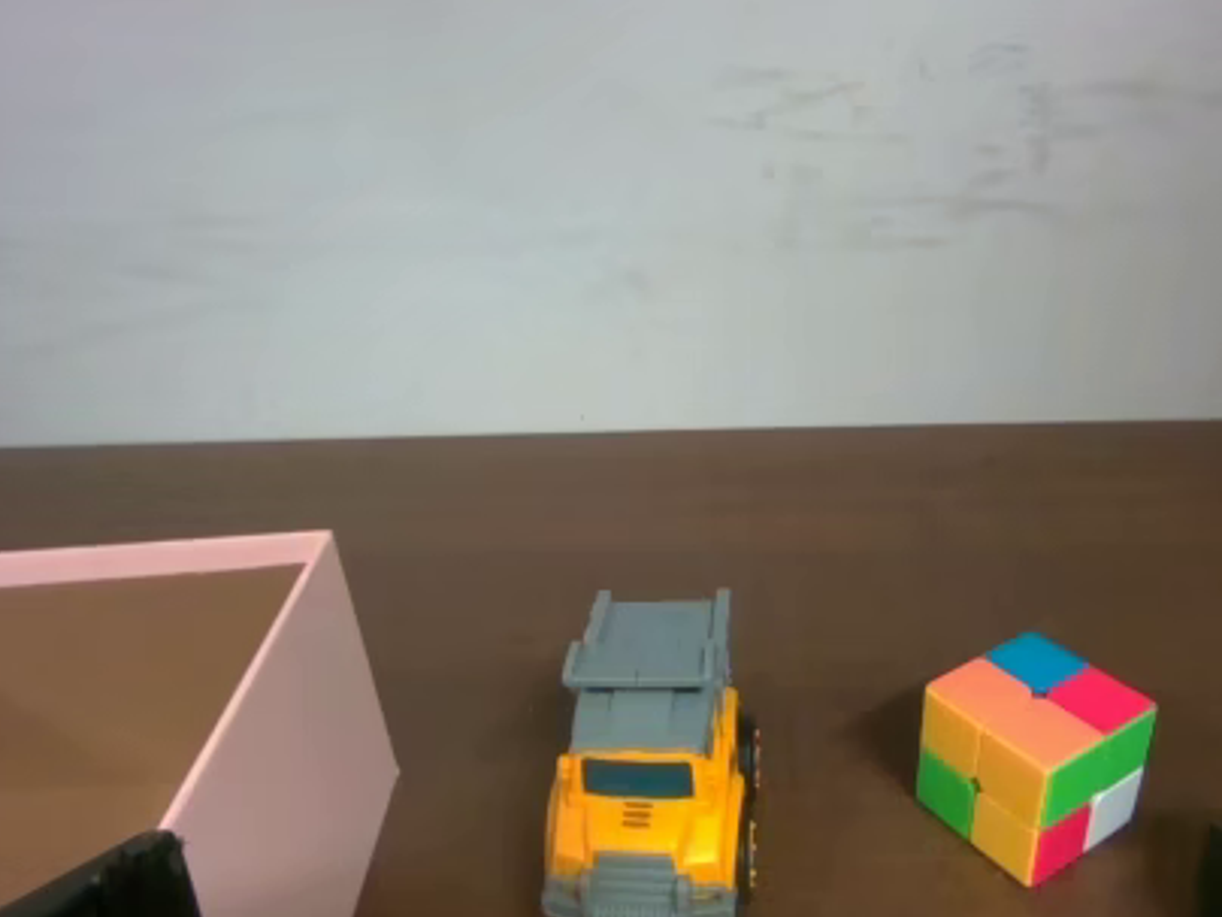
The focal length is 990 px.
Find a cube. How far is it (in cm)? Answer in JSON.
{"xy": [1035, 727], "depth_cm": 29.1}
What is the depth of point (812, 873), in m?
0.313
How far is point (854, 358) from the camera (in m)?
0.601
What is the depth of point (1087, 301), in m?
0.571
